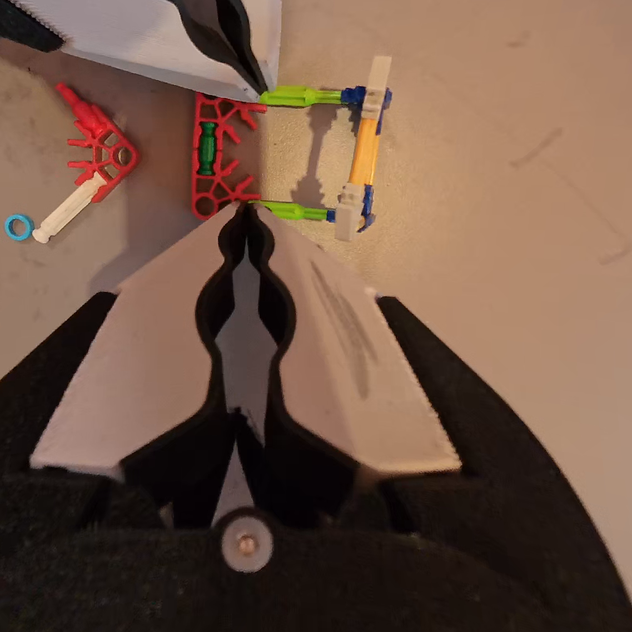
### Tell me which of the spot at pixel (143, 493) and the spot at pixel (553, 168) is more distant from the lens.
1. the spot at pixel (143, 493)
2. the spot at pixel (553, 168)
2.

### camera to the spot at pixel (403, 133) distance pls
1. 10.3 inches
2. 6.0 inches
2.

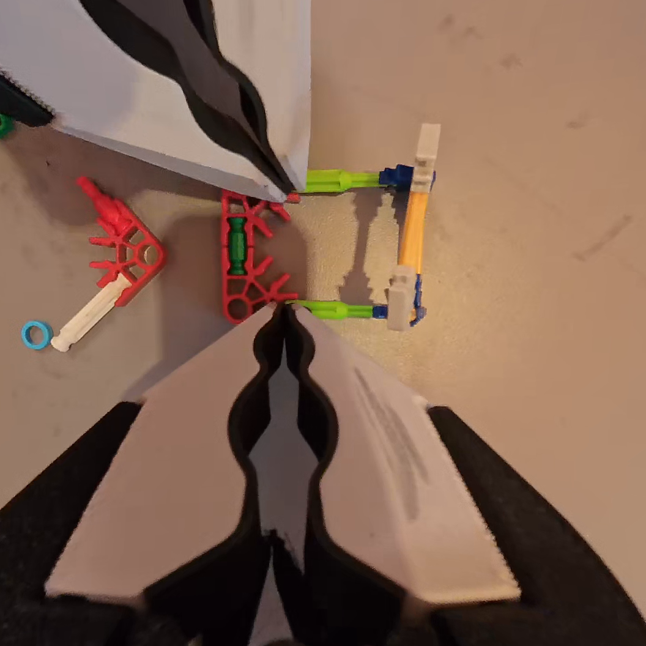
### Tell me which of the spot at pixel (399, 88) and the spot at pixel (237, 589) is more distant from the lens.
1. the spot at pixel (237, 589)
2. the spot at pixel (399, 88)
2.

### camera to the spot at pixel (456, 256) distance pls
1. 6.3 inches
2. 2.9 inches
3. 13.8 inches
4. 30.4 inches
1.

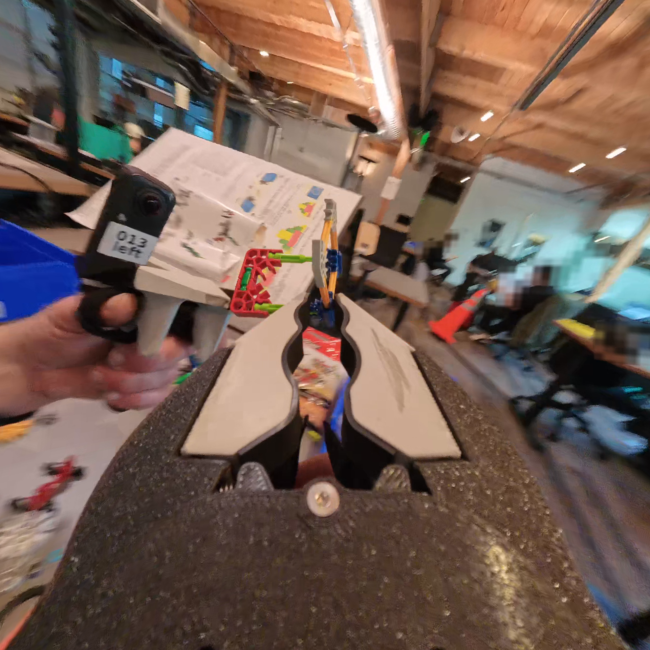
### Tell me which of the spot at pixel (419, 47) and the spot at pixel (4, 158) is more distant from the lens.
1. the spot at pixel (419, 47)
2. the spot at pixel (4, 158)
1.

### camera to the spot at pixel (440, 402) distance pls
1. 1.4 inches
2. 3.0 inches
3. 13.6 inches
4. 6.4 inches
2.

